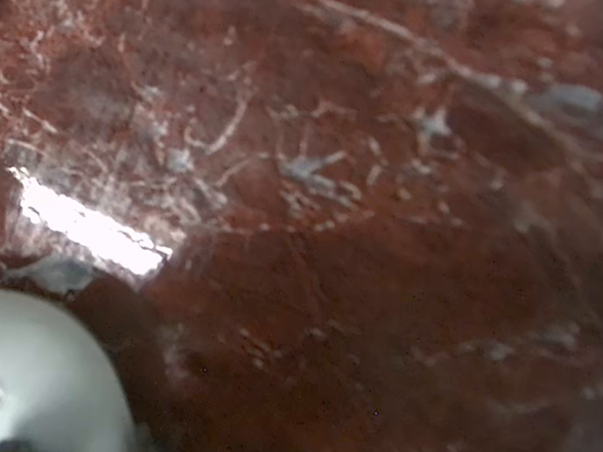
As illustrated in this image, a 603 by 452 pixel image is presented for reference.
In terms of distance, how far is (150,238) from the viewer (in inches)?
4.03

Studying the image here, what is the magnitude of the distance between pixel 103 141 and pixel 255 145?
0.085ft

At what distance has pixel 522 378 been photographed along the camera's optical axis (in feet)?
0.34

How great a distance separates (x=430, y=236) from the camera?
100 millimetres

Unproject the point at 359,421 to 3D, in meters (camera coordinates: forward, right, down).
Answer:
(0.109, 0.007, 0.028)

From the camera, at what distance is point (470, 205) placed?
98 mm

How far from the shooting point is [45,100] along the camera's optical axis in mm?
96

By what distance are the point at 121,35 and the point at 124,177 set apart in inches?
0.91

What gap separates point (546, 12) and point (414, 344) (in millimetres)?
47

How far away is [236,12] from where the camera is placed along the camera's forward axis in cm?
9.1

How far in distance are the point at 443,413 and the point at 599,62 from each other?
2.01 inches

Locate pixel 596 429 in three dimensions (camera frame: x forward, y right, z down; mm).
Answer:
(106, 37, 25)

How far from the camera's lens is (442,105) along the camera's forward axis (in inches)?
3.71

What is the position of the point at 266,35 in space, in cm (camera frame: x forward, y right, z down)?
(9.2, -0.5, -2.7)

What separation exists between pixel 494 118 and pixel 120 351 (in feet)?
0.23

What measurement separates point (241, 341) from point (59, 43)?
2.25 inches

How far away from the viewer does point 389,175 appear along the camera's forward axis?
9.7cm

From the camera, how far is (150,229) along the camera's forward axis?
10.2 centimetres
